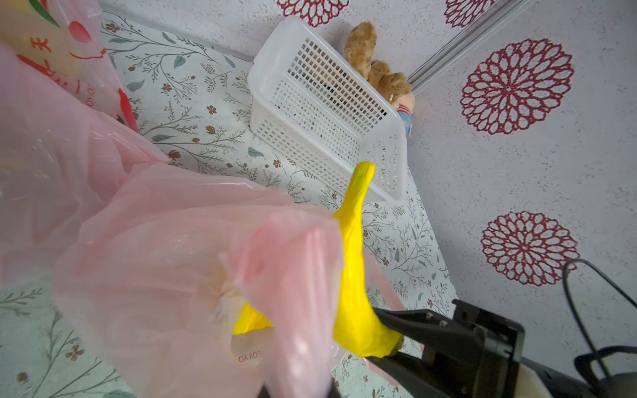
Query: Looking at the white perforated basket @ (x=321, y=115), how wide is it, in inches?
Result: It's about 14 inches across.
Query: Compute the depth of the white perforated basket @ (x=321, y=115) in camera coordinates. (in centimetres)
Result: It's 54 centimetres away.
